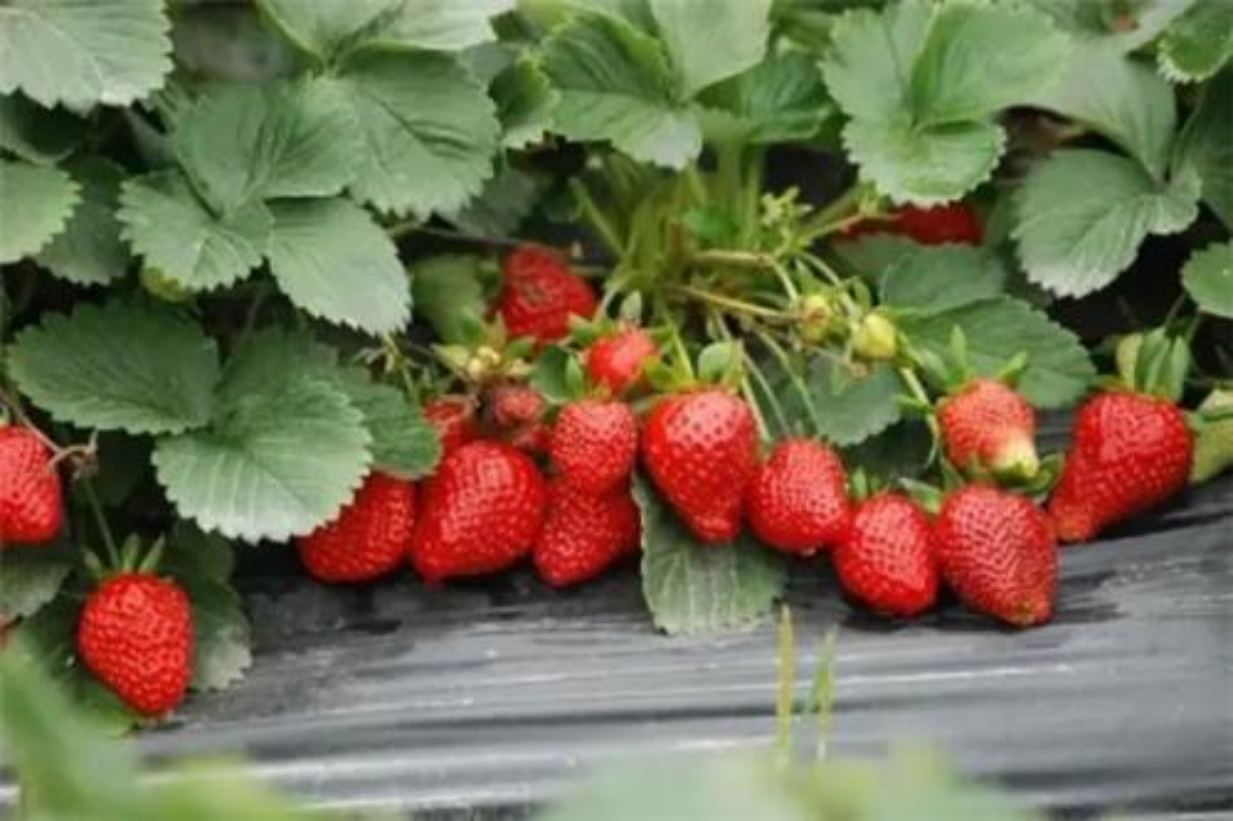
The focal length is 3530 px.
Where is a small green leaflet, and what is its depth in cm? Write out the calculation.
Location: (270, 462)
Edge pixels: (168, 494), (366, 432)
Apparent size = sqrt((366 - 168)^2 + (494 - 432)^2) = 207 px
Physical size: about 5.3 cm
Depth = focal length * physical size / apparent size = 3530 * 5.3 / 207 = 90.4 cm
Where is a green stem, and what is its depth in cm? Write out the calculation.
Location: (733, 304)
Edge pixels: (674, 289), (790, 319)
Apparent size = sqrt((790 - 674)^2 + (319 - 289)^2) = 120 px
Physical size: about 3.3 cm
Depth = focal length * physical size / apparent size = 3530 * 3.3 / 120 = 97.1 cm
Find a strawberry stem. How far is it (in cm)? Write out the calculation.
Location: (102, 523)
Edge pixels: (85, 479), (117, 565)
Apparent size = sqrt((117 - 85)^2 + (565 - 479)^2) = 92 px
Physical size: about 2.4 cm
Depth = focal length * physical size / apparent size = 3530 * 2.4 / 92 = 92.1 cm
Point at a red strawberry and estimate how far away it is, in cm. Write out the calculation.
Location: (701, 459)
Edge pixels: (691, 393), (716, 541)
Apparent size = sqrt((716 - 691)^2 + (541 - 393)^2) = 150 px
Physical size: about 3.9 cm
Depth = focal length * physical size / apparent size = 3530 * 3.9 / 150 = 91.8 cm
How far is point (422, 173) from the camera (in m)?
0.935
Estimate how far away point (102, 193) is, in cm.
92.1
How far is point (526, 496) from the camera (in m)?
0.933
